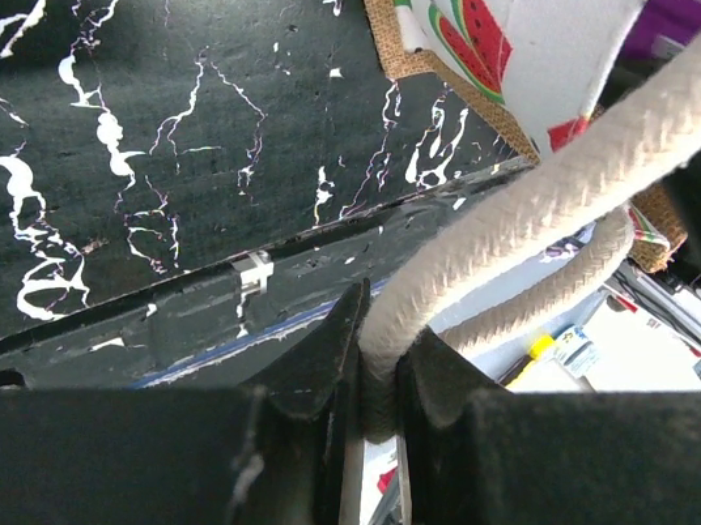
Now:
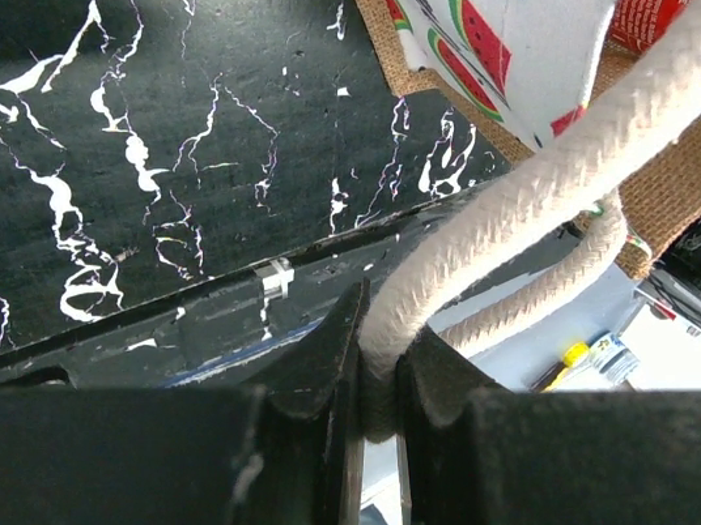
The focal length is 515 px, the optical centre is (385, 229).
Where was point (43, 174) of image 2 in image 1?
[0, 153]
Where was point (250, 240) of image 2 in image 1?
[230, 232]
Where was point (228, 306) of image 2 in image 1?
[202, 302]
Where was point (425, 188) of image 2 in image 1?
[412, 179]
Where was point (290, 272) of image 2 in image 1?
[270, 265]
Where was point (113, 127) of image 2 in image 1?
[83, 102]
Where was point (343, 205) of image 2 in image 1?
[328, 195]
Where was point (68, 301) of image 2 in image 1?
[26, 297]
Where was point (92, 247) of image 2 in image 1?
[55, 237]
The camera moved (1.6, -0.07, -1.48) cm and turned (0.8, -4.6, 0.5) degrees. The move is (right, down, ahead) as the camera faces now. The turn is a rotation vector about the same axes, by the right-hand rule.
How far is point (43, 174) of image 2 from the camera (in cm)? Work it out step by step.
In image 1: (0, 153)
Lens distortion: small
Corrected for the turn = (0, 153) rotated by (-0.8, 4.6, -0.5) degrees = (61, 167)
Parallax in x = 61 − 43 = 18 px
Pixels from centre = 61 − 385 = -324 px
Depth = (focal length × move right − pixels from centre × move ahead) / parallax = (515 × 1.6 − (-324) × (-1.48)) / 18 = (824 − 479.52) / 18 = 344.48 / 18 = 19.1 cm
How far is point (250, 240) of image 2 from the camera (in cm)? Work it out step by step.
In image 1: (230, 232)
Lens distortion: small
Corrected for the turn = (230, 232) rotated by (-0.8, 4.6, -0.5) degrees = (274, 240)
Parallax in x = 274 − 250 = 24 px
Pixels from centre = 274 − 385 = -111 px
Depth = (focal length × move right − pixels from centre × move ahead) / parallax = (515 × 1.6 − (-111) × (-1.48)) / 24 = (824 − 164.28) / 24 = 659.72 / 24 = 27.5 cm
